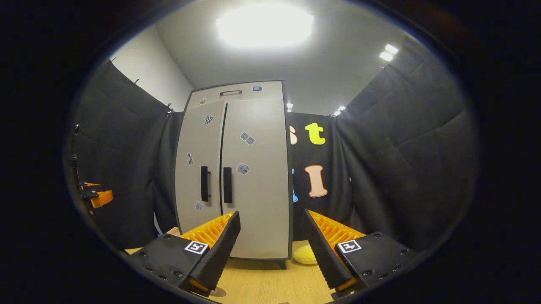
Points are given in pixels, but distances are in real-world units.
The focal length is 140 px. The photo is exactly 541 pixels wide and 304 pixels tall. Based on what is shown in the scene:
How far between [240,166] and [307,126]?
3.260 ft

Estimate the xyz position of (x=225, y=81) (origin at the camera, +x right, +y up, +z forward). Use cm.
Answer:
(-78.2, 147.1, 194.3)

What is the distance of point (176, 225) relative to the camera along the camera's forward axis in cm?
83.7

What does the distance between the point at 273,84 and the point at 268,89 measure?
47mm

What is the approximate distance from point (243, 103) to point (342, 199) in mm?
1115

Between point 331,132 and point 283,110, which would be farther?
point 331,132

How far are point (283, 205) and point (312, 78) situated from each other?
2.066 m

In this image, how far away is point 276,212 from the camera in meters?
0.463

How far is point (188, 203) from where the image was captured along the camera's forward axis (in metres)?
0.485

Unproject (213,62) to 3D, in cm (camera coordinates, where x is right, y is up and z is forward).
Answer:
(-85.8, 158.3, 143.4)

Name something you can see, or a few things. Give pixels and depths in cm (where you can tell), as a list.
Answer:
- grey cabinet [236,169]: 49.9 cm
- wooden table [270,283]

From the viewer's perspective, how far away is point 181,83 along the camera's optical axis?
61.14 inches

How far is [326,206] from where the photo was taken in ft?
3.368

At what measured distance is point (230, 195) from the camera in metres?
0.454

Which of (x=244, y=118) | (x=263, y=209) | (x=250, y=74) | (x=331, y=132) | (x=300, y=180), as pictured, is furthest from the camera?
(x=250, y=74)

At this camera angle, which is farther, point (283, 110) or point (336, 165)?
point (336, 165)

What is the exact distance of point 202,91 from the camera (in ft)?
2.036

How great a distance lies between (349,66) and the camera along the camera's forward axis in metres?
1.247
